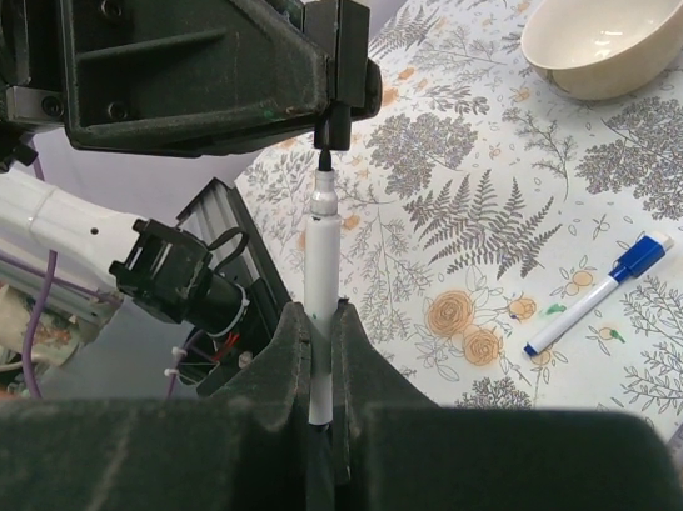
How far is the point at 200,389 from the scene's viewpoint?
0.533m

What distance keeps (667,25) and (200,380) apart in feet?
1.707

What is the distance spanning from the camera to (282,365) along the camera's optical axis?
96mm

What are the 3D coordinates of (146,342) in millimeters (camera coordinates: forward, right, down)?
(671, -269, 121)

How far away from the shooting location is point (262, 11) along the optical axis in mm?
114

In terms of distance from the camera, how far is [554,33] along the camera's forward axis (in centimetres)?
40.8

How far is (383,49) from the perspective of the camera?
68.1 centimetres

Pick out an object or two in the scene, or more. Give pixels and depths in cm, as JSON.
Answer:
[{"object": "blue-capped pen", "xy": [598, 294], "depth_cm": 31.2}, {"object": "white pen", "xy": [322, 260], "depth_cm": 12.7}]

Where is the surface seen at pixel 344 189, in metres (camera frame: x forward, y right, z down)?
(0.560, 0.003, -0.075)

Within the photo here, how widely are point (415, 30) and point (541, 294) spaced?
1.469 ft

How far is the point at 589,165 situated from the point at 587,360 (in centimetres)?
15.5

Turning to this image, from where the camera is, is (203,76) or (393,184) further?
(393,184)

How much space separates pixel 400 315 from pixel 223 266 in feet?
0.844

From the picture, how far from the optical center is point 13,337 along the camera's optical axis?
29.65 inches

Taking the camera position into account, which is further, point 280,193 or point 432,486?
point 280,193

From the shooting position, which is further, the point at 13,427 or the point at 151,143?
the point at 151,143

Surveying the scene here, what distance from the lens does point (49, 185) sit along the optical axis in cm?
43.9

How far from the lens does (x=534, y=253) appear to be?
0.365m
